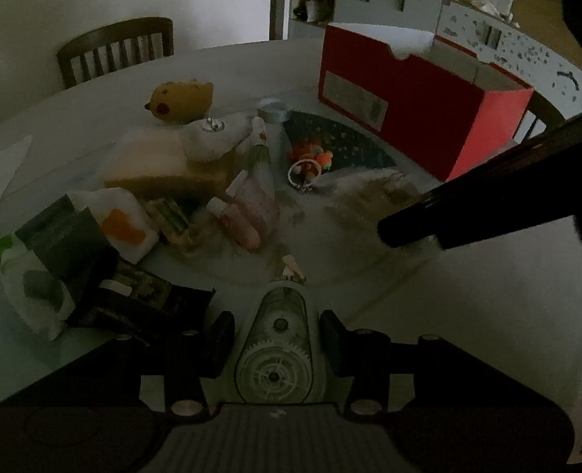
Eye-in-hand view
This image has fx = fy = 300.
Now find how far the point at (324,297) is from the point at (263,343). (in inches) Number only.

3.5

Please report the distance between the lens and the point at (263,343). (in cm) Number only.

10.8

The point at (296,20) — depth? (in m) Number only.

2.510

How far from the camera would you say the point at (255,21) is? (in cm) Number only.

114.8

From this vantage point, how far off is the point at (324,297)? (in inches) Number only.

7.5

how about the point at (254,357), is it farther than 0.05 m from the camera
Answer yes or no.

Yes

